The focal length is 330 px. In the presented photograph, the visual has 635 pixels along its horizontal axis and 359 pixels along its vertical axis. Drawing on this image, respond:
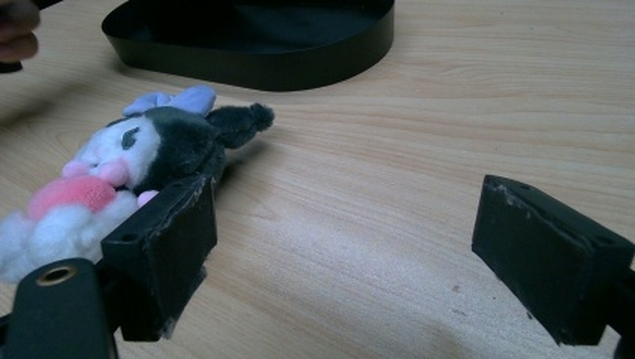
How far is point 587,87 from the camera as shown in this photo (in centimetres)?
19.1

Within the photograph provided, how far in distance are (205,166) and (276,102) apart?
96mm

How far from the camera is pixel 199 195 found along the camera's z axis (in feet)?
0.285

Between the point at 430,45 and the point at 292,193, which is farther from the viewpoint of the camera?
the point at 430,45

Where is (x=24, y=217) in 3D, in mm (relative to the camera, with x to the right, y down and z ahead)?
(-108, 14, 119)

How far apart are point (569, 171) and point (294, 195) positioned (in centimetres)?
13.3

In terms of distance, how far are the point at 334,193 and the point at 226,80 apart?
144 millimetres

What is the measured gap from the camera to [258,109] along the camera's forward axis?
18.2 centimetres

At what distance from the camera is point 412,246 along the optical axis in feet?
0.457

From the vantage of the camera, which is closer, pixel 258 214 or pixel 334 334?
pixel 334 334

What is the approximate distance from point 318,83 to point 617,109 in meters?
0.174

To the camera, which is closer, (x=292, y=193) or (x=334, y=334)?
(x=334, y=334)

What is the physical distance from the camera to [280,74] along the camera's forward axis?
0.226 metres

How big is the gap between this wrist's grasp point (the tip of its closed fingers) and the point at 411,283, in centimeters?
4.8

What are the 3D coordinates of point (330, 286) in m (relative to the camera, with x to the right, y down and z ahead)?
(0.005, 0.044, 0.133)

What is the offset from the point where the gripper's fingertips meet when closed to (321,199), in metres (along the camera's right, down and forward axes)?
(-0.007, 0.004, 0.052)

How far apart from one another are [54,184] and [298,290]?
0.337 feet

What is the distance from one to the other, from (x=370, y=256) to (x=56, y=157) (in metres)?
0.225

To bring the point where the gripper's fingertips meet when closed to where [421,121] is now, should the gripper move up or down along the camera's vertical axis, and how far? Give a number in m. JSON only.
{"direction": "up", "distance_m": 0.040}

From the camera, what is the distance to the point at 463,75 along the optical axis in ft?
0.713

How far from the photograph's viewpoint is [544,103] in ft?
0.612

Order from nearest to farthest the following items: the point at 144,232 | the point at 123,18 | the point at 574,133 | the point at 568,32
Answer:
the point at 144,232, the point at 574,133, the point at 568,32, the point at 123,18

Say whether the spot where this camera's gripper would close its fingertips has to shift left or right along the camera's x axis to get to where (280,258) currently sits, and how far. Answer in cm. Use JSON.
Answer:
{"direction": "left", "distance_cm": 2.5}

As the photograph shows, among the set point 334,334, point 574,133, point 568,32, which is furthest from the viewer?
point 568,32

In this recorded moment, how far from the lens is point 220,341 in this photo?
124 mm

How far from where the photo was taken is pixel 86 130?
241 millimetres

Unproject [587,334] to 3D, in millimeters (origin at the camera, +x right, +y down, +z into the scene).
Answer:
(53, 31, 64)
